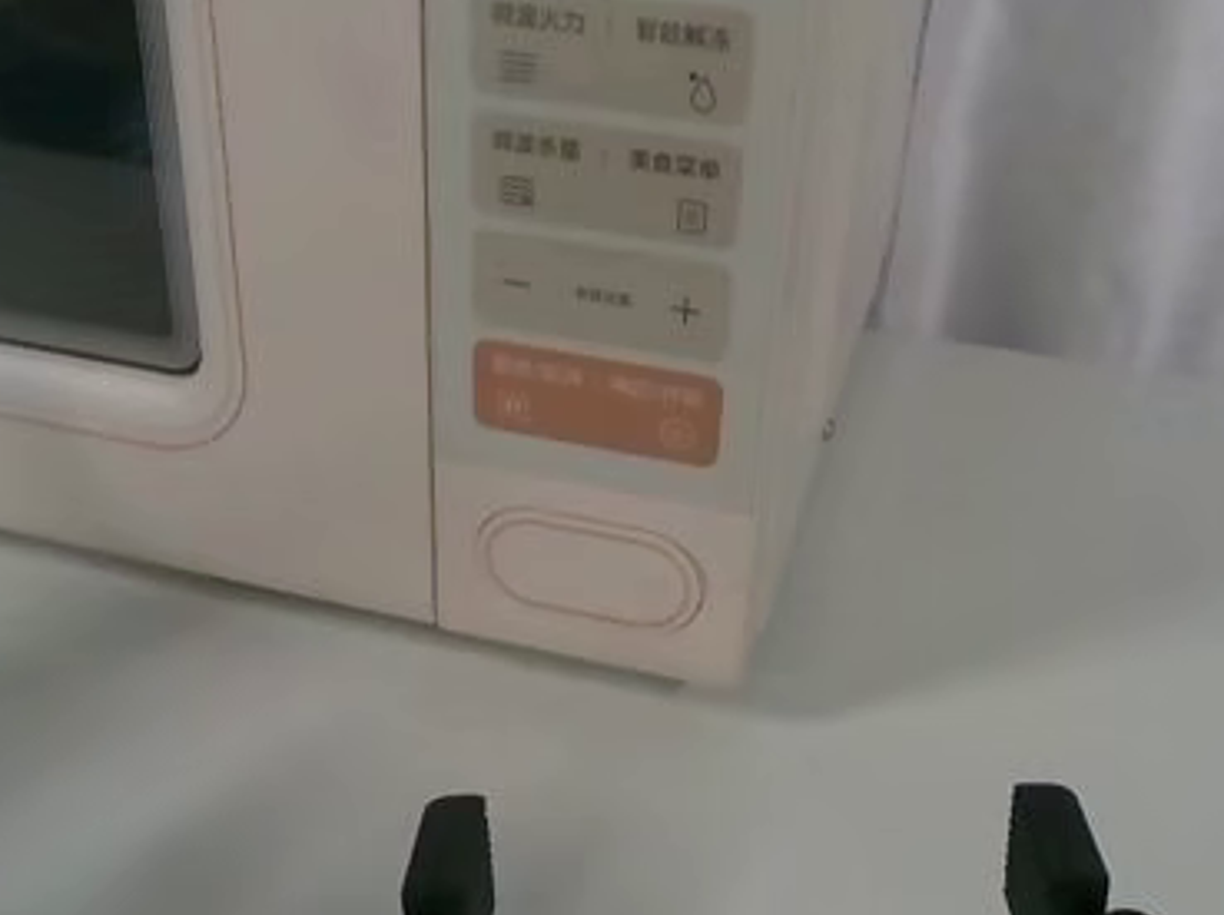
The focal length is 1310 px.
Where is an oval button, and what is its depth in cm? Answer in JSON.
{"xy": [552, 561], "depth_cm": 32.2}
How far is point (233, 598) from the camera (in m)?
0.36
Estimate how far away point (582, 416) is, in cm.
30.1
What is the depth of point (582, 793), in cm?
31.2
